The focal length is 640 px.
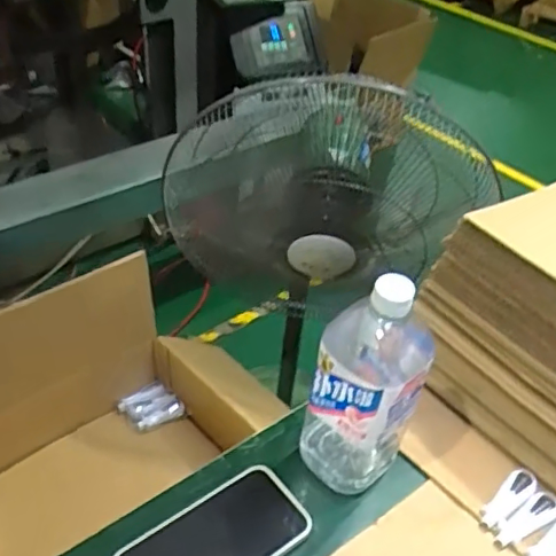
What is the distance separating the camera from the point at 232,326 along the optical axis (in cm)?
200.3

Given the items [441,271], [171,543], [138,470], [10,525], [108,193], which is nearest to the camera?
[171,543]

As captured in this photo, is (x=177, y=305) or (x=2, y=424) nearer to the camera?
(x=2, y=424)

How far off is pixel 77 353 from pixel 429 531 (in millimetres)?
569

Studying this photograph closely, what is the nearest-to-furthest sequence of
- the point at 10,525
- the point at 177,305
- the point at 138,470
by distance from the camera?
the point at 10,525
the point at 138,470
the point at 177,305

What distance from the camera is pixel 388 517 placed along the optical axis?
59.9 cm

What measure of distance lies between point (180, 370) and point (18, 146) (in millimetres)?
1764

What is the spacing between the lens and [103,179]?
1.59 metres

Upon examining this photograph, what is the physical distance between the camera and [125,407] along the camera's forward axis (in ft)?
3.35

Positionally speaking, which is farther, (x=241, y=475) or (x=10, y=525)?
(x=10, y=525)

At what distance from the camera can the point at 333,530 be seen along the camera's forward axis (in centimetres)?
58.6

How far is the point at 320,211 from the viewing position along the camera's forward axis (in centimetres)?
102.9

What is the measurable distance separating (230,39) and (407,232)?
1250mm

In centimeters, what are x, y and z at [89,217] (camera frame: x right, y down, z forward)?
(-47.8, -15.3, 162.8)

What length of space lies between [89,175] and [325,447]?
115.7 cm

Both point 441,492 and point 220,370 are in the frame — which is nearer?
point 441,492

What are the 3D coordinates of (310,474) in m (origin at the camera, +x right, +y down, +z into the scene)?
(0.032, 0.196, 0.635)

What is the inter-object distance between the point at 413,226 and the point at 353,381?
595 millimetres

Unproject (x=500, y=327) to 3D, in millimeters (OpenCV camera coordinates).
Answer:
(227, 51, 660)

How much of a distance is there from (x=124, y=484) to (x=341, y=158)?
588 mm

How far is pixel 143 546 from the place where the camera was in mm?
545

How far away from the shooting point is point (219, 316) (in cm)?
200.1

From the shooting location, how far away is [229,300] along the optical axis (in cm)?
201.3
